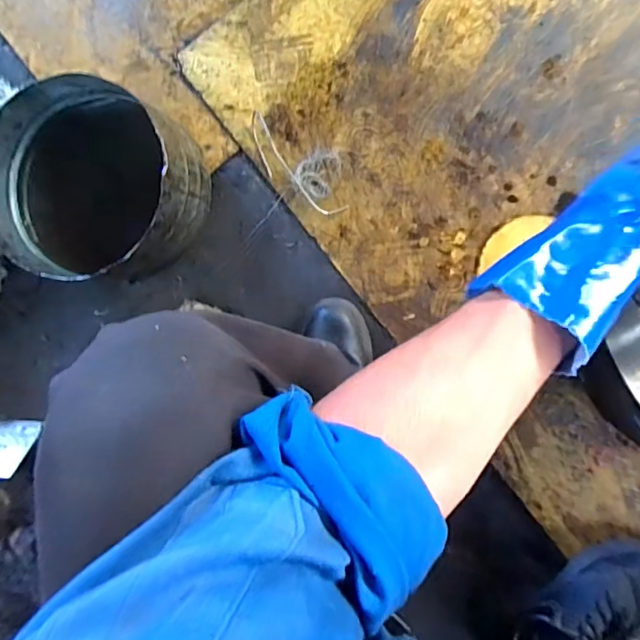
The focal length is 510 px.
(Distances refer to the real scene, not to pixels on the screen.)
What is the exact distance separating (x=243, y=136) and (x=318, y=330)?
307mm

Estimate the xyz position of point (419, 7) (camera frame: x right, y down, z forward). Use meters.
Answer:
(0.147, -0.460, 0.684)

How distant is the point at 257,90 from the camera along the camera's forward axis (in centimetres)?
72.5

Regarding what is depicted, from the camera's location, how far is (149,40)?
0.738 m

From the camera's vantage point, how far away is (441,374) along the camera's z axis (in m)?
0.298

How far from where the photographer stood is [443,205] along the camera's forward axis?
0.708m

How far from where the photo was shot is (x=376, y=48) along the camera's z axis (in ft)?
2.286

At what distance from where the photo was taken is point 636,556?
69.6cm

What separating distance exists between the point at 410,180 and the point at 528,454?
415mm

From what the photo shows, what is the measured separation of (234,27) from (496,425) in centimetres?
68.7

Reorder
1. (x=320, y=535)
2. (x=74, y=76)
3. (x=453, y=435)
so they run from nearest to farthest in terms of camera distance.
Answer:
(x=320, y=535), (x=453, y=435), (x=74, y=76)

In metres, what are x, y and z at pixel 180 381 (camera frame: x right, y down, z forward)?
(-0.069, 0.028, 0.268)

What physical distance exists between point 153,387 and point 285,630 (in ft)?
0.392

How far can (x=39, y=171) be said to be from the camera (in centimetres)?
73.2

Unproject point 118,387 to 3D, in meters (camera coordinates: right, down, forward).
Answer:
(-0.099, 0.031, 0.265)

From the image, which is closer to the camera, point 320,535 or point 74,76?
point 320,535

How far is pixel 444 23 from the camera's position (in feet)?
2.234

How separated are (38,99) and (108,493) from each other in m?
0.623

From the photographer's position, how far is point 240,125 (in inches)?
28.85

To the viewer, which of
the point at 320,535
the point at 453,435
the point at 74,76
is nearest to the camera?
the point at 320,535

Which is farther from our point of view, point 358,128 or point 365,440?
point 358,128

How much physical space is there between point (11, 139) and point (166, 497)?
622mm
